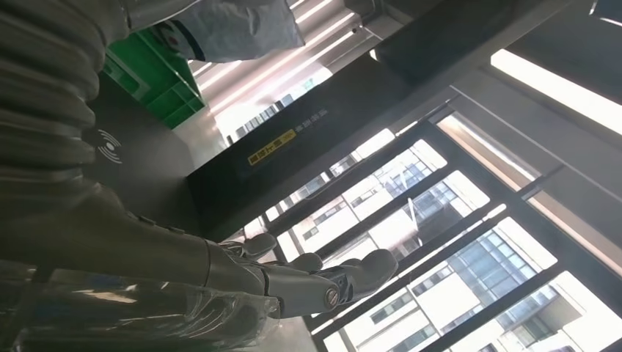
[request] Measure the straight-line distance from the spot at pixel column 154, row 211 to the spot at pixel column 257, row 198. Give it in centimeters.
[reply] 13.9 cm.
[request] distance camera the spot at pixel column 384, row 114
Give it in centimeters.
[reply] 45.1 cm.
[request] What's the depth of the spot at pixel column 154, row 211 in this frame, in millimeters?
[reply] 386 mm.
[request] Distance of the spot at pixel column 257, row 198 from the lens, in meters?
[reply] 0.464 m.
